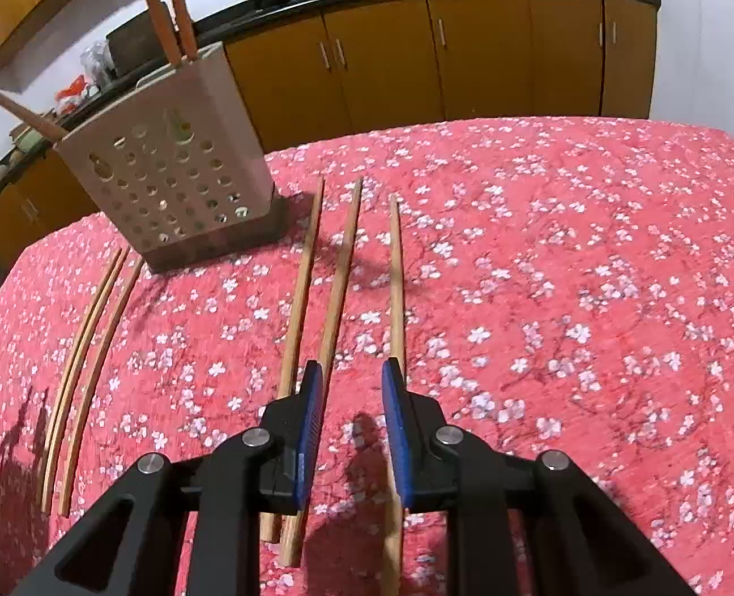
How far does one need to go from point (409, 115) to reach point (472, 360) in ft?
4.360

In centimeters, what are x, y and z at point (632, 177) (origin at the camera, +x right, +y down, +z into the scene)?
(23.2, -10.0, 22.5)

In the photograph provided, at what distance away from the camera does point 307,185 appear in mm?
288

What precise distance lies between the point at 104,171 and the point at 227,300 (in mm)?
129

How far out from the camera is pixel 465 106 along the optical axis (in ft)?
4.010

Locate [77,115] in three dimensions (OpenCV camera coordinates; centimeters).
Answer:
(-128.3, -80.1, 98.8)

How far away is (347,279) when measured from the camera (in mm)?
212

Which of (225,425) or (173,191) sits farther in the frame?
(173,191)

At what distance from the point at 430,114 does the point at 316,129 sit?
1.530ft

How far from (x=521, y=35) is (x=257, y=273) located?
139.4 cm

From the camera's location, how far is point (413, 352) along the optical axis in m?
0.172

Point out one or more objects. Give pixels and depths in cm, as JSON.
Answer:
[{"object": "perforated beige utensil holder", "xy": [173, 172], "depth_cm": 19.1}]

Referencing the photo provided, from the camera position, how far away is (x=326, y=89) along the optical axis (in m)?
1.137

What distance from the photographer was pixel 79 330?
0.750 ft

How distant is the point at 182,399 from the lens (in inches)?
6.96

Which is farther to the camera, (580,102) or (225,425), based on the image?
(580,102)

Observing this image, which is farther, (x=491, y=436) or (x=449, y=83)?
(x=449, y=83)

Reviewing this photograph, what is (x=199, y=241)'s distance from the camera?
0.790ft
